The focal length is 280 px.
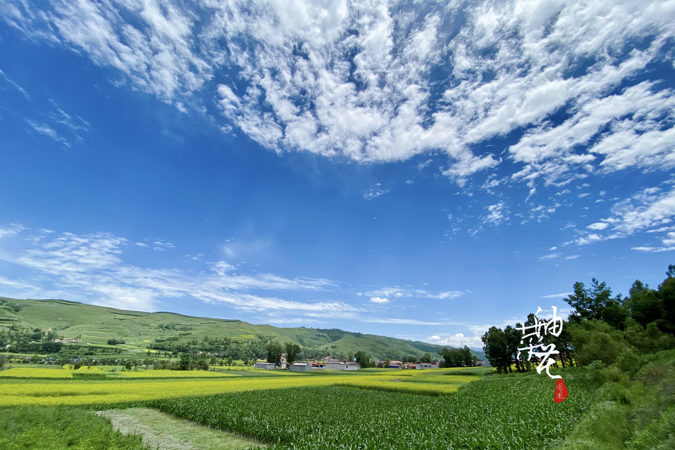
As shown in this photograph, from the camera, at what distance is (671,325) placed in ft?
153

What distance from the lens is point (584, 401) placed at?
73.4 ft

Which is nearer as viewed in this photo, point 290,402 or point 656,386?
point 656,386

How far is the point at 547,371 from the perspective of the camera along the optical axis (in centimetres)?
1493

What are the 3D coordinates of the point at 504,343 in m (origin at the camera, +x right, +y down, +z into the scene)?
(44.10, 31.17, 75.06)

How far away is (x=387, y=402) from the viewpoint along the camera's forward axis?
30.6m

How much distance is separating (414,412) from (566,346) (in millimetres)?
77469

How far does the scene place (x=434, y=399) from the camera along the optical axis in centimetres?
3133

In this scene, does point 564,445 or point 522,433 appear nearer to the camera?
point 564,445

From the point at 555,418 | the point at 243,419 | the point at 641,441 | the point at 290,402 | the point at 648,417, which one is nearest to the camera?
the point at 641,441

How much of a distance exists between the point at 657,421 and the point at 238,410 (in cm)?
2740

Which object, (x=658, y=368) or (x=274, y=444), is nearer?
(x=274, y=444)

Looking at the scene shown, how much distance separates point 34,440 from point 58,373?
5033 centimetres

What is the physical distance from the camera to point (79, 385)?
37125 mm

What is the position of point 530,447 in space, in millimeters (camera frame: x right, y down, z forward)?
(8879, 10209, 13047)

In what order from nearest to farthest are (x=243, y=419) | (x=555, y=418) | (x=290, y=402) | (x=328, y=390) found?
1. (x=555, y=418)
2. (x=243, y=419)
3. (x=290, y=402)
4. (x=328, y=390)

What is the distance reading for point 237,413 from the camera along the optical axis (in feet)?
79.5

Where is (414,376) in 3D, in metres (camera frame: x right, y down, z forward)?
(19.75, 39.04, 73.31)

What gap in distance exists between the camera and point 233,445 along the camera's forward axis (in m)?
19.2

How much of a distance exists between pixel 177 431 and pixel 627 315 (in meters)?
80.2

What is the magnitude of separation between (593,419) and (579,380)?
2833cm

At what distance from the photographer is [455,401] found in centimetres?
2756

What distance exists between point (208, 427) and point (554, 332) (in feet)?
87.4
